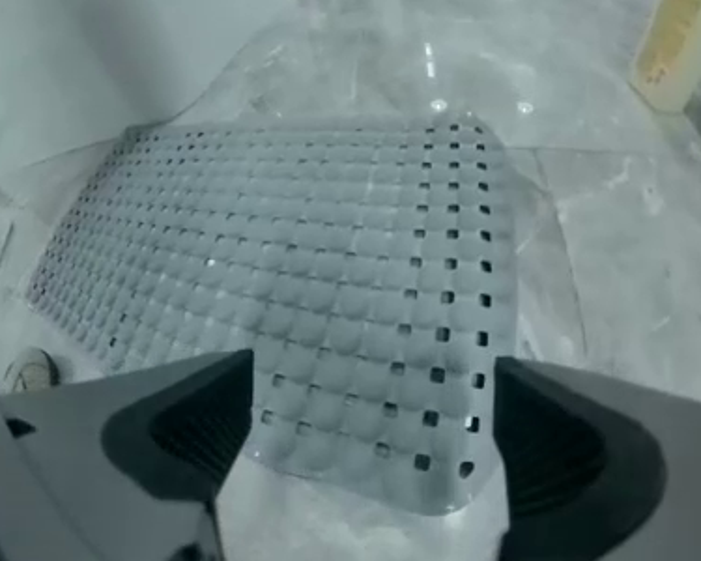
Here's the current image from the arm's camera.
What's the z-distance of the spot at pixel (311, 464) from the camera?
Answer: 0.19m.
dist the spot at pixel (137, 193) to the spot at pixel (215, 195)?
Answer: 0.16m.
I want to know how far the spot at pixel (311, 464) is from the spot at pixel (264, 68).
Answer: 0.59m.
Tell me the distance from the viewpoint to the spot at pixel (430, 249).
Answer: 0.23m.
